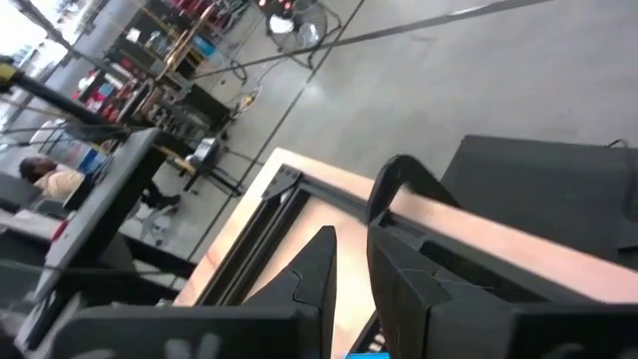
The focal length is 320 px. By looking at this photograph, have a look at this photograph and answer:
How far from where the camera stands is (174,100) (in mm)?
3610

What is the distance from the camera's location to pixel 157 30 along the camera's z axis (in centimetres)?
399.9

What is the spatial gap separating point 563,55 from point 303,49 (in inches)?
87.78

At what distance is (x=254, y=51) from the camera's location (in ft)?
13.90

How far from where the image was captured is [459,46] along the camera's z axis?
1.66m

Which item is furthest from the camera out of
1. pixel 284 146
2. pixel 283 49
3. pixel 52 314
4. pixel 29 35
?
pixel 29 35

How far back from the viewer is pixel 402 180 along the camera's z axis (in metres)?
0.30

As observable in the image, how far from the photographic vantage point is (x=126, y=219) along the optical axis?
793mm

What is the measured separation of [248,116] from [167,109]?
2.969ft

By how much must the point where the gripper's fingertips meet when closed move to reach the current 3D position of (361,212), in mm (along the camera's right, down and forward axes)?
(31, 13, 216)

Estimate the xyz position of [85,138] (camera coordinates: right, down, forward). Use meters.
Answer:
(-0.780, -0.143, 1.067)

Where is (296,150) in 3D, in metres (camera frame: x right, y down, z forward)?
(-0.162, -0.220, 2.297)

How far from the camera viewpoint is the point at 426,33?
1.93 meters

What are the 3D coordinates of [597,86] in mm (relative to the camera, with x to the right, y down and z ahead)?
(928, -316, 1069)

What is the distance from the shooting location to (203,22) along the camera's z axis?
14.325ft

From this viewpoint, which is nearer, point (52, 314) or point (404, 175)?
point (404, 175)

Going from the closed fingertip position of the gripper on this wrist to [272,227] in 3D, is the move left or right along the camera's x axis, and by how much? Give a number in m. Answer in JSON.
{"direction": "left", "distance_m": 0.072}

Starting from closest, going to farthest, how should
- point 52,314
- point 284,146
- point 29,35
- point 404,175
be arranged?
point 404,175
point 52,314
point 284,146
point 29,35

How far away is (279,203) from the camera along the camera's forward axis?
457 mm

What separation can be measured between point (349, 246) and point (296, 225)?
0.10m

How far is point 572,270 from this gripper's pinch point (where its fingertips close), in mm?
170

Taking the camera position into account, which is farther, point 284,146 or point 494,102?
point 284,146

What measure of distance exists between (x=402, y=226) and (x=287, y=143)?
7.297ft

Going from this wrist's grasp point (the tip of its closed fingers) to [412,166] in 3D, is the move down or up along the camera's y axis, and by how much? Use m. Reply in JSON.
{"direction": "up", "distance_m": 0.033}

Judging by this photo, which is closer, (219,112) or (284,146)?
(284,146)

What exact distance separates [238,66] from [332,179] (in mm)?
4355

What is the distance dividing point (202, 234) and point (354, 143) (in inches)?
62.92
